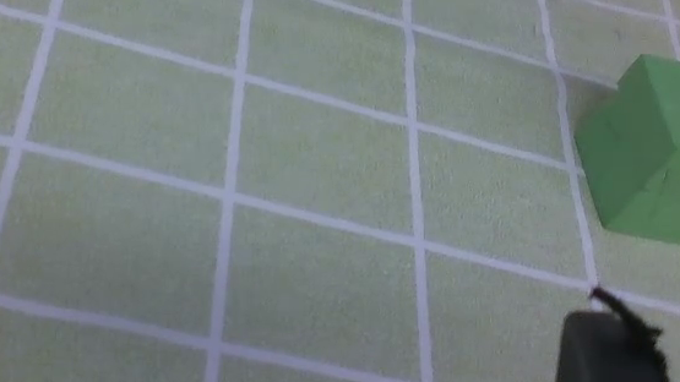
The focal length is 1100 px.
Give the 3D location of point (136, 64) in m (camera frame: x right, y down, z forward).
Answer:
(-0.049, -0.031, 0.264)

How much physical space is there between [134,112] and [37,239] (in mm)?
44

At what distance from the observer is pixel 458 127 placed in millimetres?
297

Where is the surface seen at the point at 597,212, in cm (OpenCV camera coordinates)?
(6.8, 0.6, 29.8)

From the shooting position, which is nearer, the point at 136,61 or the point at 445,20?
the point at 136,61

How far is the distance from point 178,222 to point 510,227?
0.088 m

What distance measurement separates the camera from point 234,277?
238 millimetres

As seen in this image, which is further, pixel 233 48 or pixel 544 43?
pixel 544 43

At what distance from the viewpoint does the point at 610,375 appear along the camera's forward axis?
9.9 cm

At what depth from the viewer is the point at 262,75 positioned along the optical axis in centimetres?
27.9

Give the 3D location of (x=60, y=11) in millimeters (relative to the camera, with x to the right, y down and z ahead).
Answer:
(-68, -44, 265)

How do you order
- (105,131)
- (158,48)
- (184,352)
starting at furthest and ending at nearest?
(158,48) > (105,131) > (184,352)

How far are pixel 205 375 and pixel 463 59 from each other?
0.443 feet

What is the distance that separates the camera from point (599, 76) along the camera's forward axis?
13.25 inches

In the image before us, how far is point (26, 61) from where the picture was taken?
252mm

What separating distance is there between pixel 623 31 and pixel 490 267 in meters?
0.124

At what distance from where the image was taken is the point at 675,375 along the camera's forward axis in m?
0.273

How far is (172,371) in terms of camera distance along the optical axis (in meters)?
0.219

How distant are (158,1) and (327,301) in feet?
0.305

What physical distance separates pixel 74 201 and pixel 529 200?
12.0 centimetres

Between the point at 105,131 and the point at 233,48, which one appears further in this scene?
the point at 233,48

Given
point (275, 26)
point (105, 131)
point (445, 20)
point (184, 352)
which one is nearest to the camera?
point (184, 352)

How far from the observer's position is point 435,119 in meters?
0.295
